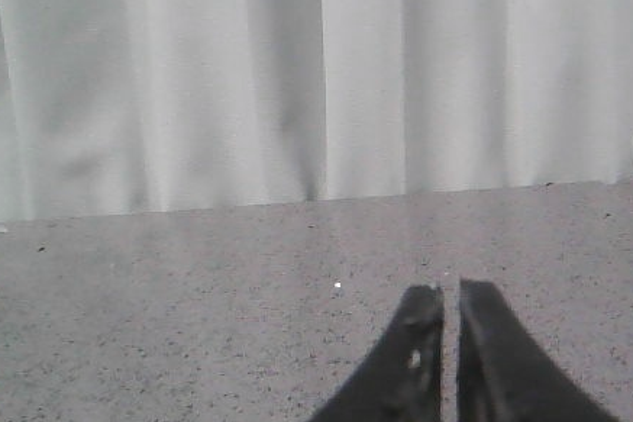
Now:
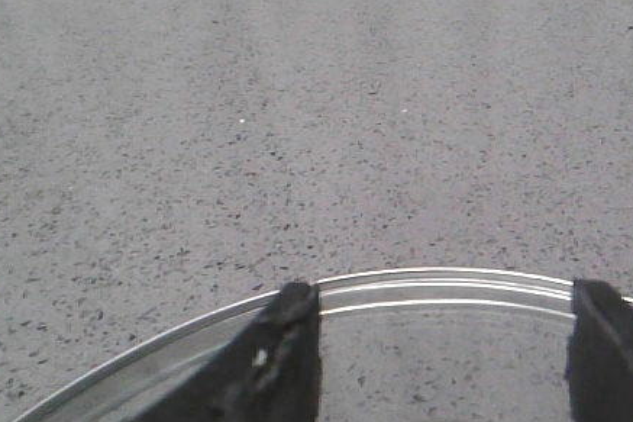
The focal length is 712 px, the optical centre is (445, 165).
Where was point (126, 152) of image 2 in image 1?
[266, 307]
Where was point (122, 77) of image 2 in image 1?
[254, 264]
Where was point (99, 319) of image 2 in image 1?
[270, 390]
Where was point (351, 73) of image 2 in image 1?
[408, 253]
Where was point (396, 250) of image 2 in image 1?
hidden
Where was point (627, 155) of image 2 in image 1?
[597, 293]
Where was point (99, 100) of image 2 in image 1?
[242, 279]
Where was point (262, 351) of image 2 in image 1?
on the gripper
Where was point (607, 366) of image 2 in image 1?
on the gripper
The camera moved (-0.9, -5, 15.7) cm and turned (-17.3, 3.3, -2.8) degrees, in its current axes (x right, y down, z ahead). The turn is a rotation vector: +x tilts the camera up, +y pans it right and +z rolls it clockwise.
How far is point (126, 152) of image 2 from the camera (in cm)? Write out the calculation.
Same point in image 1: (266, 307)
Lens distortion: small
Without the rotation = (266, 307) rotated by (17.3, -3.3, 2.8) degrees = (222, 80)
Disparity in x = 222 - 126 = 96 px
Pixels from centre = 222 - 445 = -223 px
Depth = (focal length * move right - pixels from centre * move ahead) / disparity = (712 * (-0.9) - (-223) * 15.7) / 96 = (-640.8 - (-3501.1)) / 96 = 2860.3 / 96 = 29.8 cm
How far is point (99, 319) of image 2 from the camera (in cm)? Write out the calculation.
Same point in image 1: (270, 390)
Lens distortion: small
Without the rotation = (270, 390) rotated by (17.3, -3.3, 2.8) degrees = (229, 160)
Disparity in y = 160 - 319 = -159 px
Pixels from centre = 160 - 165 = -5 px
Depth = (focal length * move down - pixels from centre * move ahead) / disparity = (712 * (-5) - (-5) * 15.7) / (-159) = (-3560 - (-78.5)) / (-159) = -3481.5 / (-159) = 21.9 cm
